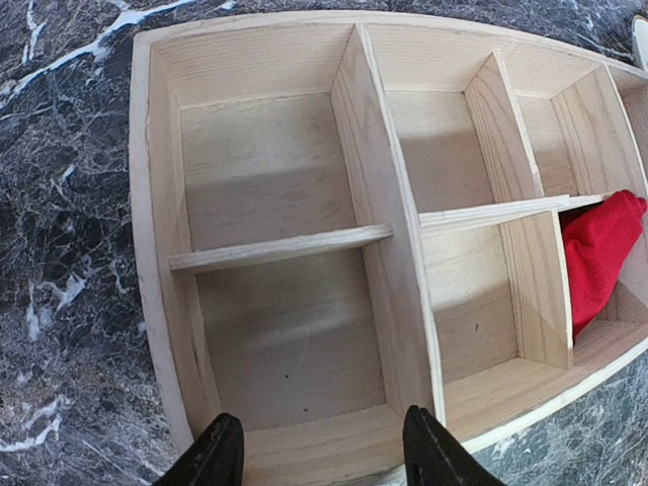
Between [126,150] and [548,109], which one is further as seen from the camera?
[548,109]

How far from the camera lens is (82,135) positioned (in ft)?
0.453

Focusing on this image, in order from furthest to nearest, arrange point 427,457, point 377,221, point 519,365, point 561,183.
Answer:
point 561,183
point 519,365
point 377,221
point 427,457

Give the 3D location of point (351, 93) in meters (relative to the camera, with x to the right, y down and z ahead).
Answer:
(0.014, -0.059, 0.127)

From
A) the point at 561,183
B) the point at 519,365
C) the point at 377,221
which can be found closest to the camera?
the point at 377,221

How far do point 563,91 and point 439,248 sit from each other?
141mm

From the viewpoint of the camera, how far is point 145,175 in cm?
9.0

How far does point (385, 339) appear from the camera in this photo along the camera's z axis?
13.5 cm

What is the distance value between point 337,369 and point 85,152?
154 mm

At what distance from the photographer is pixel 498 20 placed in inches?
7.29

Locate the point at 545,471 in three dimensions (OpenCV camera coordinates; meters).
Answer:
(0.145, 0.144, 0.154)

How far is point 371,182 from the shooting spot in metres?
0.124

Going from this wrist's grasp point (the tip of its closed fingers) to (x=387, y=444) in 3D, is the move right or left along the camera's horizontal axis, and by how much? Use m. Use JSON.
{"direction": "right", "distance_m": 0.023}

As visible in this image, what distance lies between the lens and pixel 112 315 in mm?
132

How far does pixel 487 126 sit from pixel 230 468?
0.177 metres

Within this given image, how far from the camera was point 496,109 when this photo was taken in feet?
0.466

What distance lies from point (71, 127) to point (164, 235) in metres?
0.102

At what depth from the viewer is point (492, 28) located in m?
0.118

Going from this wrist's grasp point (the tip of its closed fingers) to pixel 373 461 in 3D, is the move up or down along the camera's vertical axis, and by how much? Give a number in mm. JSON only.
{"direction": "down", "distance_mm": 17}

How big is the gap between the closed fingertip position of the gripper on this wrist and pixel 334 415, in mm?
53

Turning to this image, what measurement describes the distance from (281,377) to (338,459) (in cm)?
4.6

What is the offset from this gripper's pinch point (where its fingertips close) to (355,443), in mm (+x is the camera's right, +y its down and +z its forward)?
(12, 19, 19)

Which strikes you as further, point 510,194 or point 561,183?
point 561,183

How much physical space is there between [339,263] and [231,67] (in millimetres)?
92

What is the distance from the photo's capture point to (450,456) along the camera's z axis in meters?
0.061

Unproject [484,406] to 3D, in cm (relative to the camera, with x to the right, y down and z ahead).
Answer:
(6.6, 6.3, 11.5)

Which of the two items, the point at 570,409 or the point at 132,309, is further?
the point at 570,409
